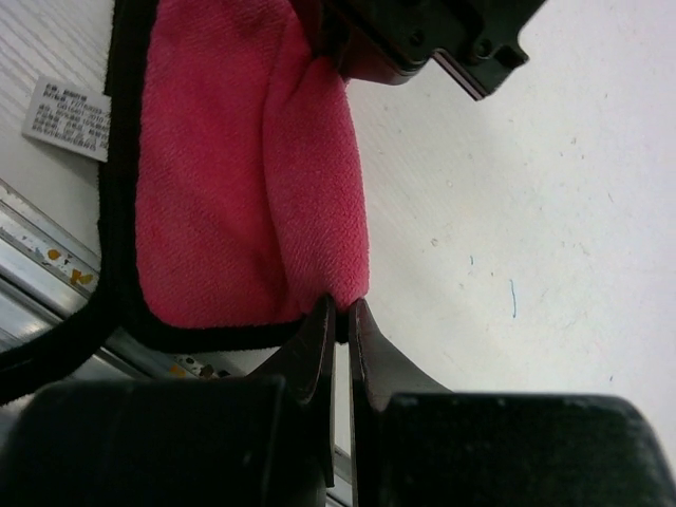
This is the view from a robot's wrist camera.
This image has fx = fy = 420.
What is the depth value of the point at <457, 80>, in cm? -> 10.8 centimeters from the camera.
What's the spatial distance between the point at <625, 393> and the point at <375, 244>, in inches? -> Roughly 10.6 inches in a straight line.
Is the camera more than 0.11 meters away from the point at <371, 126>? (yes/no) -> Yes.
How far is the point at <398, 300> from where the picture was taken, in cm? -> Its depth is about 21.5 centimeters.
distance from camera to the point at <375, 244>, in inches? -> Around 8.2 inches.
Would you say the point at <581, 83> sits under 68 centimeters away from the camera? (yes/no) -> Yes.
